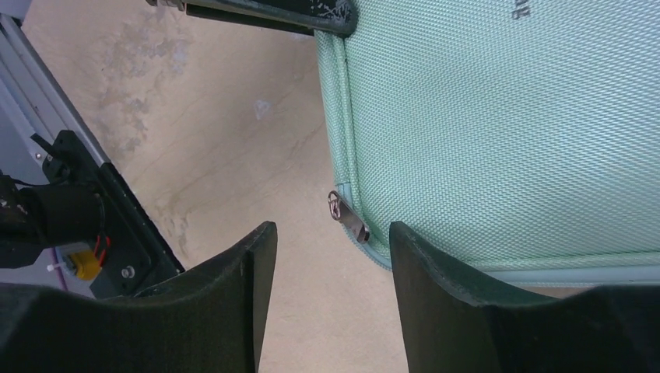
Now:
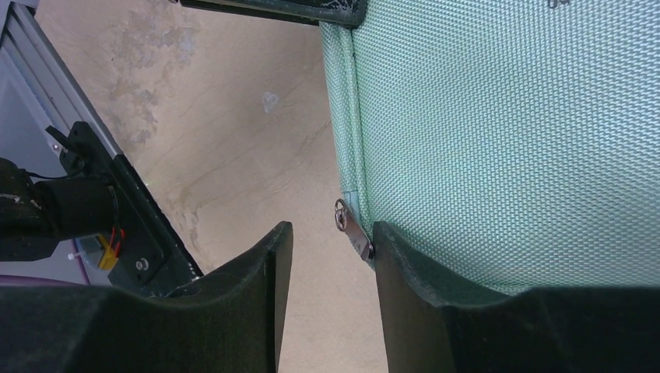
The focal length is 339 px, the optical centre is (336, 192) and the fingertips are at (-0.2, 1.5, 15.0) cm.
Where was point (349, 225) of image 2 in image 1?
[343, 213]
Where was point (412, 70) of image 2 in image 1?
[399, 72]
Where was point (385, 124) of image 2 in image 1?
[377, 122]
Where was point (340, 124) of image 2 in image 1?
[334, 122]
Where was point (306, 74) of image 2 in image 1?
[296, 84]
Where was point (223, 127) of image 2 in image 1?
[215, 133]
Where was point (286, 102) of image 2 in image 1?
[277, 109]
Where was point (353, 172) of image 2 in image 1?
[346, 166]
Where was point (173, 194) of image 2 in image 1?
[162, 201]
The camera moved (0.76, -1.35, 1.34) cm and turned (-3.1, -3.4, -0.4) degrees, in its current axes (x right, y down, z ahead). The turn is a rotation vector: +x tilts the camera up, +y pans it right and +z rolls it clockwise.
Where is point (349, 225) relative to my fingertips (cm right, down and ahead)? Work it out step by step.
In image 1: (343, 213)
Lens distortion: small
Corrected for the turn = (343, 213) rotated by (3.1, 3.4, 0.4) degrees = (363, 195)
Shift in y = 195 - 225 = -30 px
Pixels from centre = 195 - 192 = 3 px
Depth = (focal length * move down - pixels from centre * move ahead) / shift = (339 * (-1.35) - 3 * 1.34) / (-30) = (-457.65 - 4.02) / (-30) = -461.67 / (-30) = 15.4 cm
Right of the camera = (x - centre x) * depth / focal length = (349 - 336) * 15.4 / 339 = 0.6 cm
Down from the camera = (y - centre y) * depth / focal length = (225 - 192) * 15.4 / 339 = 1.5 cm
From the fingertips = (right, down, depth) - fingertips = (0.6, 1.5, 15.4) - (-0.2, 1.5, 15.0) = (0.8, 0.0, 0.4) cm
Between the fingers? yes
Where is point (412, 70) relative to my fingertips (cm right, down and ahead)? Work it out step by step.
In image 1: (399, 72)
Lens distortion: small
Corrected for the turn = (399, 72) rotated by (3.1, 3.4, 0.4) degrees = (423, 50)
Shift in y = 50 - 70 = -20 px
Pixels from centre = 50 - 192 = -142 px
Depth = (focal length * move down - pixels from centre * move ahead) / shift = (339 * (-1.35) - (-142) * 1.34) / (-20) = (-457.65 - (-190.28)) / (-20) = -267.37 / (-20) = 13.4 cm
Right of the camera = (x - centre x) * depth / focal length = (412 - 336) * 13.4 / 339 = 3.0 cm
Down from the camera = (y - centre y) * depth / focal length = (70 - 192) * 13.4 / 339 = -4.8 cm
From the fingertips = (right, down, depth) - fingertips = (3.0, -4.8, 13.4) - (-0.2, 1.5, 15.0) = (3.2, -6.3, -1.6) cm
Between the fingers? no
